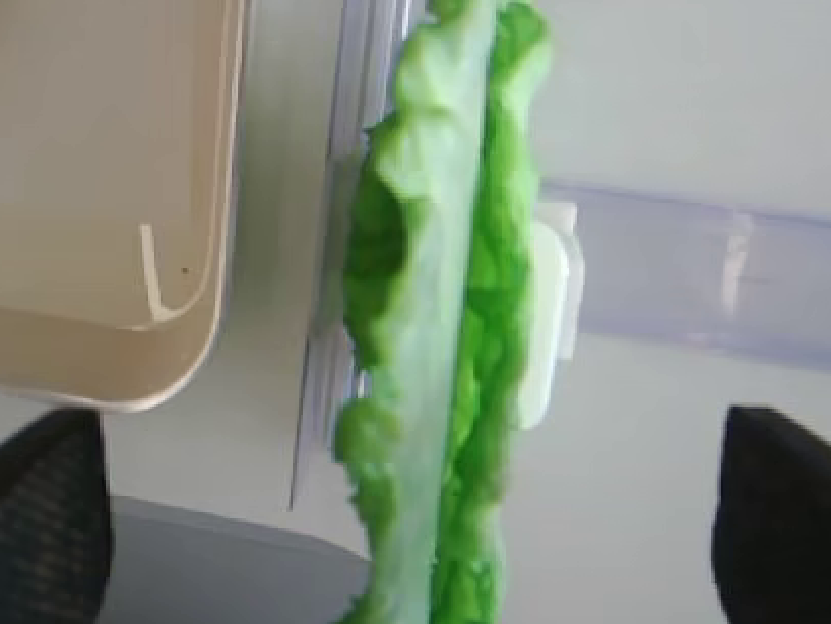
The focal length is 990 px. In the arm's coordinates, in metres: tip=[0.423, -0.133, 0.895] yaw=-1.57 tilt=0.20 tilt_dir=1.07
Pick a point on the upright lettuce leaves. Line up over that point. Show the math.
Upright lettuce leaves: pixel (437, 340)
Going straight down, the gripper lands at: (410, 473)
Offset right in the image ≈ 0.004 m
Offset up in the image ≈ 0.019 m
Image right, in the arm's axes = (cos(yaw), sin(yaw)) = (cos(-1.57), sin(-1.57)) = (0.001, -1.000)
Image up, in the arm's axes = (-sin(yaw), cos(yaw)) = (1.000, 0.001)
Move = offset right × image right + offset up × image up = 0.004 × (0.001, -1.000) + 0.019 × (1.000, 0.001) = (0.019, -0.004) m
New position = tip + move = (0.423, -0.133) + (0.019, -0.004) = (0.442, -0.137) m
Distance to move = √(0.019² + (-0.004)²) = 0.019 m
Lined up to begin with (within 0.02 m)? 0.019 < 0.02, so yes
